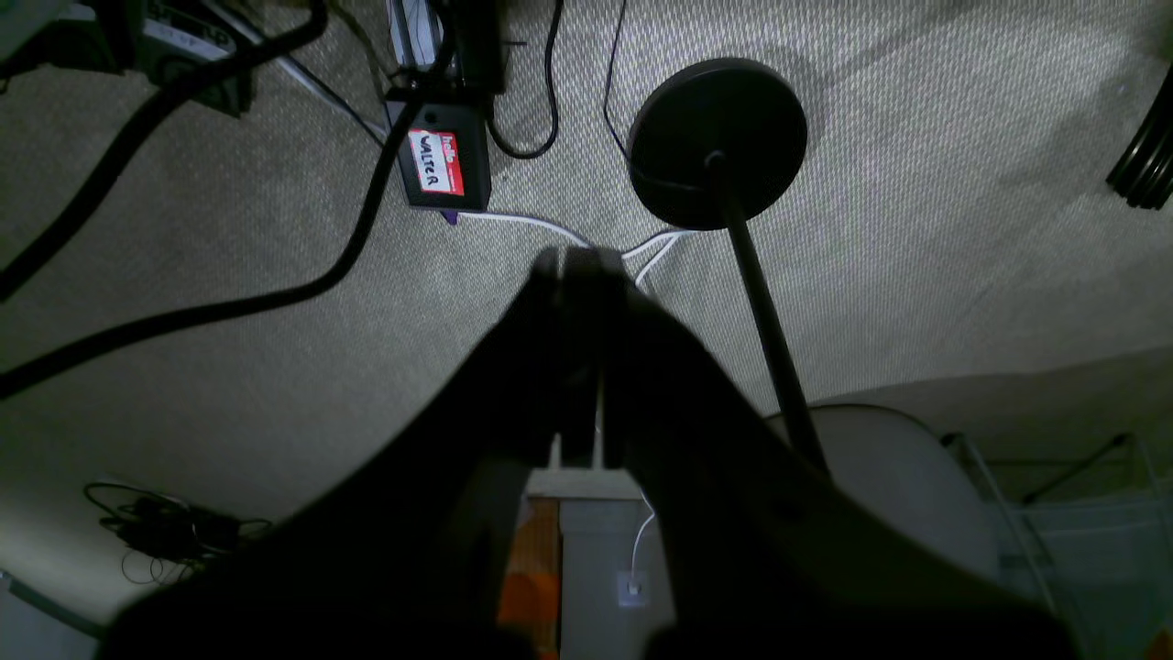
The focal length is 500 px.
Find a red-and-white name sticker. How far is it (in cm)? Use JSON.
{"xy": [433, 145], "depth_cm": 52.6}
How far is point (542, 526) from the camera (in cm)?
155.9
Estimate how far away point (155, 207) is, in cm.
68.8
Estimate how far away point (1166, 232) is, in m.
0.749
